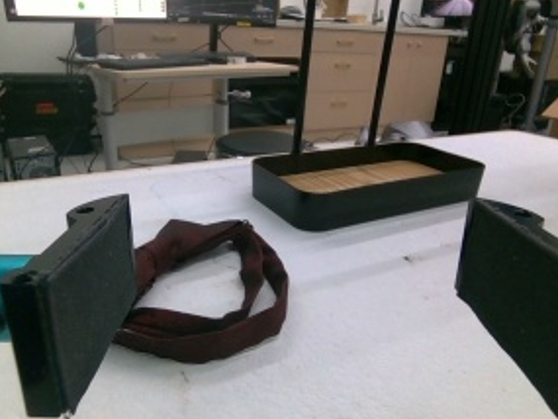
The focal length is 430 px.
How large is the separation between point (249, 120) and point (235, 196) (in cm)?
251.6

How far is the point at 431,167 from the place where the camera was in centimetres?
44.4

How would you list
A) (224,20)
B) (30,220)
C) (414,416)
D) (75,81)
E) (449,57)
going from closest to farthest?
1. (414,416)
2. (30,220)
3. (224,20)
4. (75,81)
5. (449,57)

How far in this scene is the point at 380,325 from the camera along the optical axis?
0.717ft

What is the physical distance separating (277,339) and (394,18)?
32.4 centimetres

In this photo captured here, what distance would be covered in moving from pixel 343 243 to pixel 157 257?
13.0cm

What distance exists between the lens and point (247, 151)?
135.2 cm

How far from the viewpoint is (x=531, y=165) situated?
514 mm

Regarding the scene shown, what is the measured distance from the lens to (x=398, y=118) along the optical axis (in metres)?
3.401

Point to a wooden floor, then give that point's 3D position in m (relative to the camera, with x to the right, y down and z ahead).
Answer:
(363, 173), at (0.081, -0.035, 0.417)

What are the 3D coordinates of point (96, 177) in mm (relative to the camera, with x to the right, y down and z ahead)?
(-175, -31, 397)

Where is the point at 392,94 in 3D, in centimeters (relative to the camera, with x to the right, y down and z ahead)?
(86.2, -87.8, 328.5)

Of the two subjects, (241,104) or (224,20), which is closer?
(224,20)

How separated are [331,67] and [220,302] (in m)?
2.919

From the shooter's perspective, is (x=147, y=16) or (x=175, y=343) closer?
(x=175, y=343)

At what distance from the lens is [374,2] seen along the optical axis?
3169 mm

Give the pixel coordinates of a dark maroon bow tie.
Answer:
(206,282)

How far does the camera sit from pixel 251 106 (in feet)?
9.125

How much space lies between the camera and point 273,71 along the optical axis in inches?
65.55
